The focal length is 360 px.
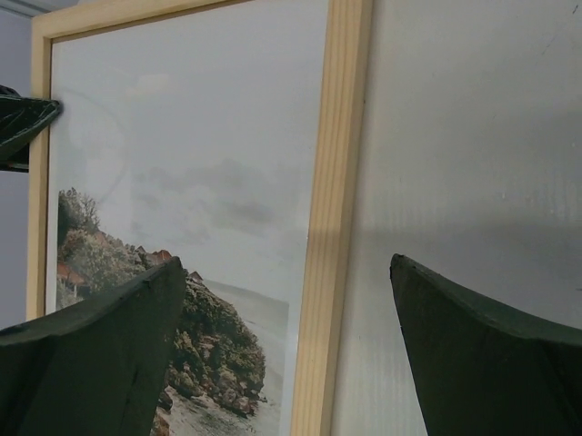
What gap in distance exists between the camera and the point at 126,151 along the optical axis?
1.037 ft

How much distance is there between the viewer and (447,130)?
6.61 inches

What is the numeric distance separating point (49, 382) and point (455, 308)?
92 mm

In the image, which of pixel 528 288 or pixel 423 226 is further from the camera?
pixel 423 226

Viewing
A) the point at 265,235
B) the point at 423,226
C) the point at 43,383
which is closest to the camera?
the point at 43,383

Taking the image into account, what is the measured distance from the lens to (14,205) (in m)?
0.73

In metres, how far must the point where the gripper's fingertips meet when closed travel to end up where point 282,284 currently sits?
0.09

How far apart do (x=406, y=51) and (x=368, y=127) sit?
43 millimetres

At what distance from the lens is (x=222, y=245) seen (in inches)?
10.56

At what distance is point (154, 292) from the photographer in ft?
0.37

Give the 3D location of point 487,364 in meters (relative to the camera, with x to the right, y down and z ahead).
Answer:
(0.043, 0.031, 0.078)

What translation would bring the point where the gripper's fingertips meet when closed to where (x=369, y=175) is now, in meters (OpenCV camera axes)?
(0.045, -0.044, 0.050)

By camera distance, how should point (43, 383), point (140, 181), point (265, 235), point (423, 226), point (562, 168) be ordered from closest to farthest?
point (43, 383), point (562, 168), point (423, 226), point (265, 235), point (140, 181)

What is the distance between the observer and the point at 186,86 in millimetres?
276

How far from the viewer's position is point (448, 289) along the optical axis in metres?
0.10

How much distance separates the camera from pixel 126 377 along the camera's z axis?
3.77 inches

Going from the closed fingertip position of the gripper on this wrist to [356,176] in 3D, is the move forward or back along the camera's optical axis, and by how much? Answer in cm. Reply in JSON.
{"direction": "forward", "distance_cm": 5.6}

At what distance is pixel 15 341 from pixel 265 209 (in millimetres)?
188

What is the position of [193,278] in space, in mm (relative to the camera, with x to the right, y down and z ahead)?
(-80, 45, 285)

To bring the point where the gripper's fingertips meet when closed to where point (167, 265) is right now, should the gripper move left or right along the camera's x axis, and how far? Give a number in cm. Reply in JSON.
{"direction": "left", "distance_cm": 4.4}

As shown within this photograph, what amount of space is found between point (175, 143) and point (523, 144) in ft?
0.78

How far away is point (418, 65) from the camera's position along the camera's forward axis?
0.18m

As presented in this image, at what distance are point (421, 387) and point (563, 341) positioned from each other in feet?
0.21

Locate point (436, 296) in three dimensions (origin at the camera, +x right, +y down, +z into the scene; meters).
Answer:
(0.043, 0.022, 0.104)

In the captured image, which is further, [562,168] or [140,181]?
[140,181]

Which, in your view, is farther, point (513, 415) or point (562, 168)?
point (562, 168)

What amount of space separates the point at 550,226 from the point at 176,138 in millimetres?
253
